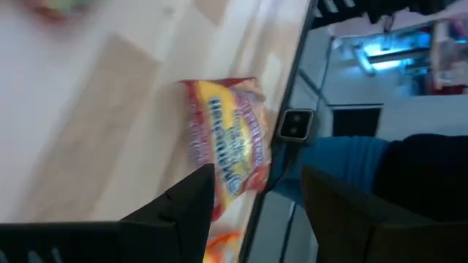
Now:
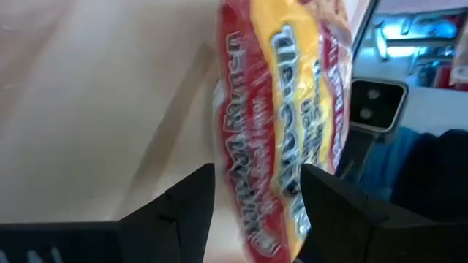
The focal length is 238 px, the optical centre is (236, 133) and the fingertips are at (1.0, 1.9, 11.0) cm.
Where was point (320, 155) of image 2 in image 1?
[245, 158]
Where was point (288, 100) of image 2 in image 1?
[218, 126]
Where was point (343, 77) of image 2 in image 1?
[259, 118]
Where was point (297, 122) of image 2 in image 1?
[226, 137]
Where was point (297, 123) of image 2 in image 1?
[226, 138]
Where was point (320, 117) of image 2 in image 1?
[242, 136]
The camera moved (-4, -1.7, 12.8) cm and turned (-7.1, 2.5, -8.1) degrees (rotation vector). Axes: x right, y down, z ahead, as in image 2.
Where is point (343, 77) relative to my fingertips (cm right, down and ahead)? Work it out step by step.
Same point in image 1: (259, 118)
Lens distortion: small
With the camera's turn undone = (259, 118) rotated by (7.1, -2.5, 8.1) degrees = (253, 91)
Shift in x = 253 - 343 = -90 px
Pixels from centre = 253 - 236 = 17 px
Depth = (focal length * move right - pixels from centre * move ahead) / shift = (238 * (-4) - 17 * 12.8) / (-90) = (-952 - 217.6) / (-90) = -1169.6 / (-90) = 13.0 cm
Right of the camera = (x - centre x) * depth / focal length = (343 - 236) * 13.0 / 238 = 5.8 cm
Down from the camera = (y - centre y) * depth / focal length = (77 - 133) * 13.0 / 238 = -3.1 cm
From the fingertips = (right, down, depth) - fingertips = (5.8, -3.1, 13.0) - (1.0, 1.9, 11.0) = (4.8, -5.0, 2.0) cm
Is that point where the fingertips would close? no
